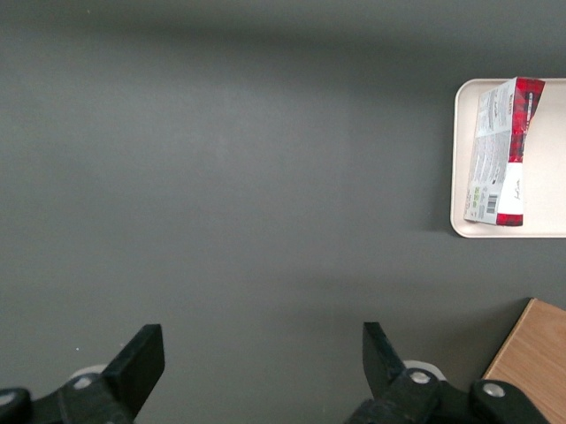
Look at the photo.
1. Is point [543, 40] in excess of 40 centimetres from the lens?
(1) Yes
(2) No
1
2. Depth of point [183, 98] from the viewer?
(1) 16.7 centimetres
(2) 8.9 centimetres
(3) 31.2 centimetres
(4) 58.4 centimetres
4
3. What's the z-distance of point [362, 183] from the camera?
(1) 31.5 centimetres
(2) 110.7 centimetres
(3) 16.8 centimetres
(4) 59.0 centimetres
4
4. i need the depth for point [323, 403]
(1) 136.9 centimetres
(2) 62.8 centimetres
2
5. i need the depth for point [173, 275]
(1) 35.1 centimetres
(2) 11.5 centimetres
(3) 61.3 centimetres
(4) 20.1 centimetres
3
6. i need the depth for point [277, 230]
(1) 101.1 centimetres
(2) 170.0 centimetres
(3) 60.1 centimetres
3
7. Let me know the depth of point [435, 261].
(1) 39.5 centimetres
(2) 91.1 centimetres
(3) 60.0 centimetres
3
